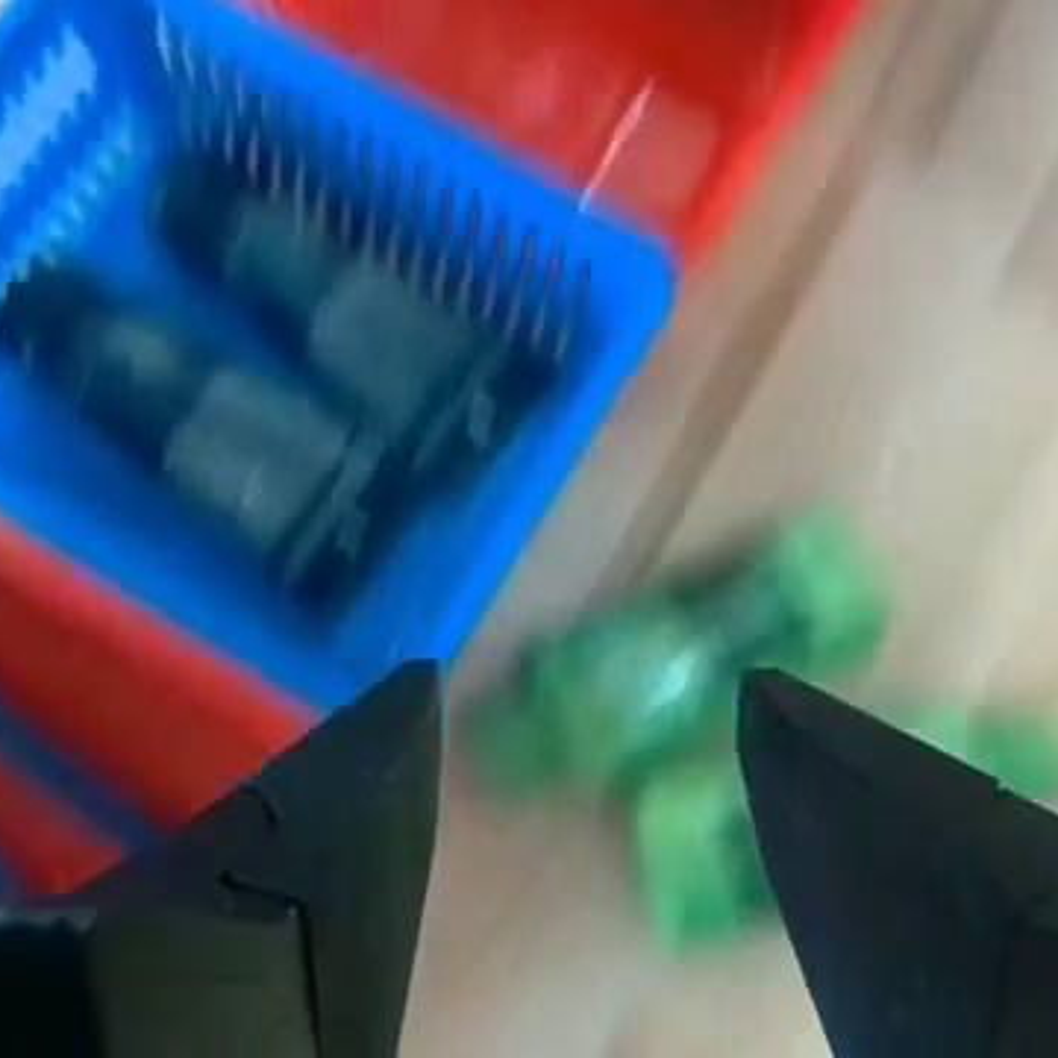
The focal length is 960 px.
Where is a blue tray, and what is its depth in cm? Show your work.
Pixel: (95, 77)
Endpoints: (63, 551), (360, 75)
Span in the image = √((360 - 63)² + (551 - 75)²) = 561 px
Real span ≈ 11.6 cm
Depth = focal length × real span / span in the image = 960 × 11.6 / 561 = 19.9 cm
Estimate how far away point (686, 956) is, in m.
0.246
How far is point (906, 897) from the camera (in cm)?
7.0
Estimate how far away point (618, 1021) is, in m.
0.242
